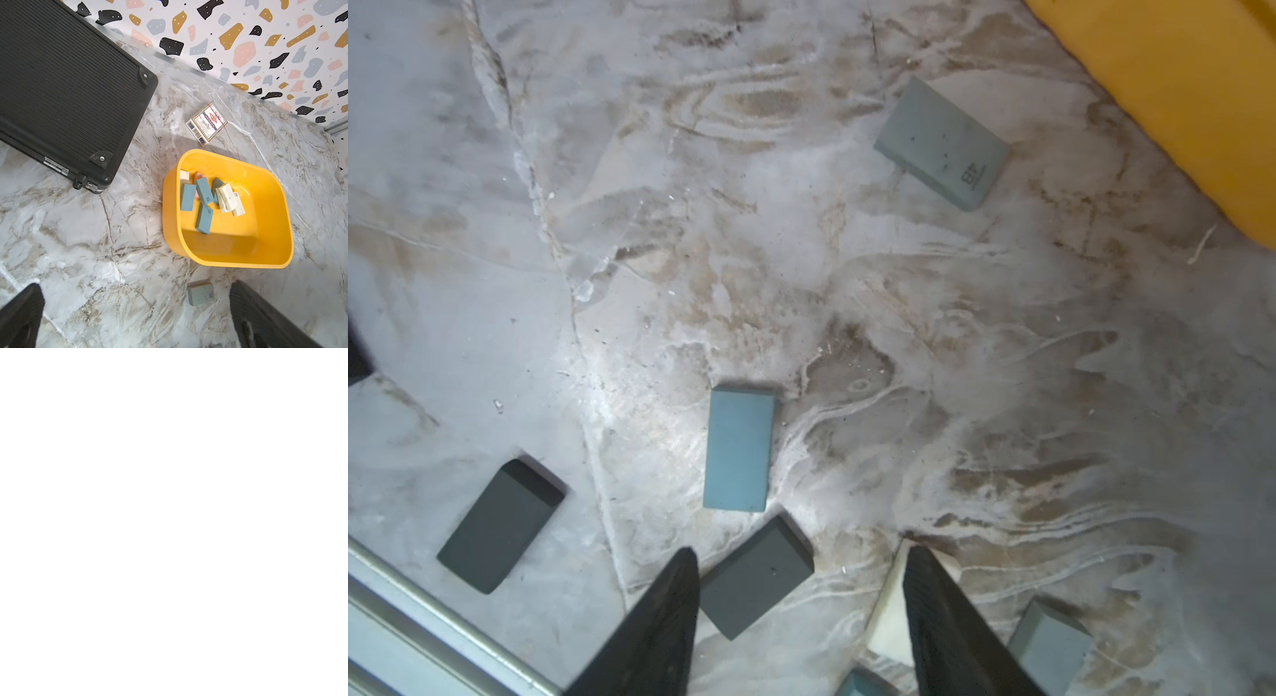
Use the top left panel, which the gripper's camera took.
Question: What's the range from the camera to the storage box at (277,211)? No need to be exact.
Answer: The camera sees the storage box at (277,211) at a depth of 16 inches.

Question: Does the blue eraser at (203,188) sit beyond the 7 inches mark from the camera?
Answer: Yes

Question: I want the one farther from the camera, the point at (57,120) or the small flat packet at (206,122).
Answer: For the point at (57,120) versus the small flat packet at (206,122), the deeper object is the small flat packet at (206,122).

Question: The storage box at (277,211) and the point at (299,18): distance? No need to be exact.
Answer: The distance of the storage box at (277,211) from the point at (299,18) is about 14 inches.

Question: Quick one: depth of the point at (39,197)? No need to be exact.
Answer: From the lens, the point at (39,197) is about 9 inches away.

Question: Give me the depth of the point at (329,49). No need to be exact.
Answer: Seen from the camera, the point at (329,49) lies at a depth of 21 inches.

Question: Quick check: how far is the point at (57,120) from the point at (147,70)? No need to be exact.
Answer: The direct distance between the point at (57,120) and the point at (147,70) works out to 6 inches.

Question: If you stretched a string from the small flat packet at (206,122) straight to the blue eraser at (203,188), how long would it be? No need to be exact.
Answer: A straight line from the small flat packet at (206,122) to the blue eraser at (203,188) would be 6 inches long.

